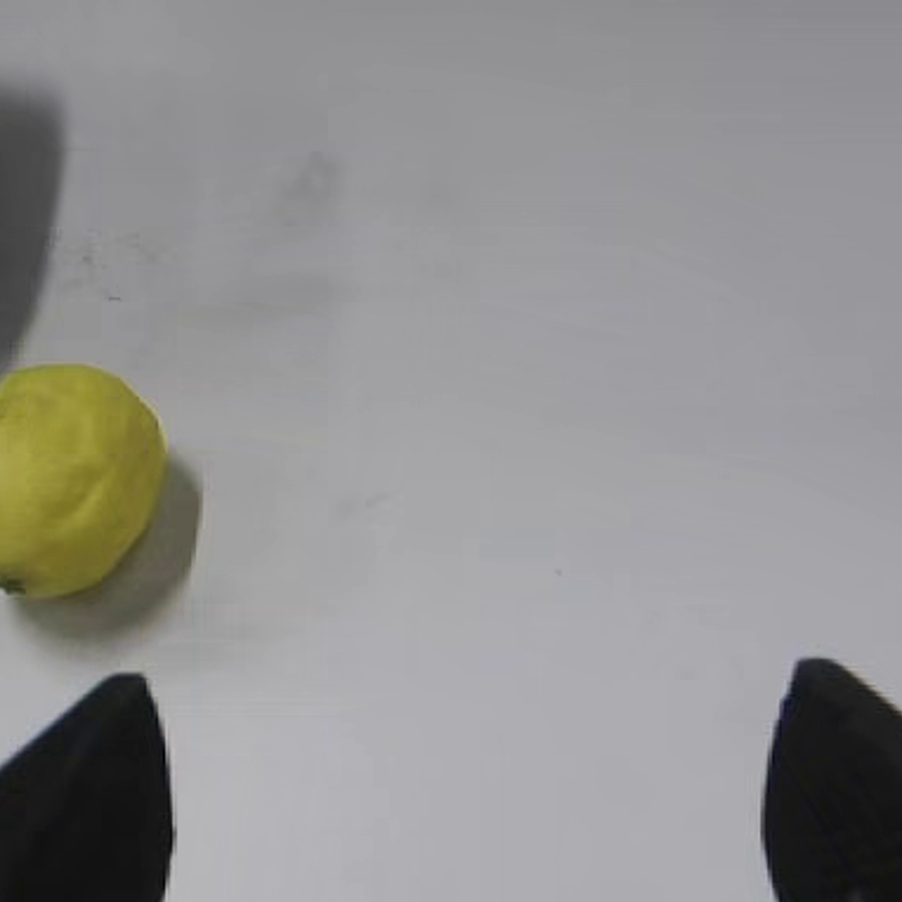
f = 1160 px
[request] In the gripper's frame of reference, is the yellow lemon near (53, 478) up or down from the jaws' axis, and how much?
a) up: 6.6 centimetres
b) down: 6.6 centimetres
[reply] b
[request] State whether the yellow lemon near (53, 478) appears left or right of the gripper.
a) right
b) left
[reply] b
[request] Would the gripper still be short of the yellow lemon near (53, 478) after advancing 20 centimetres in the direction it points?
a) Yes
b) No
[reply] a
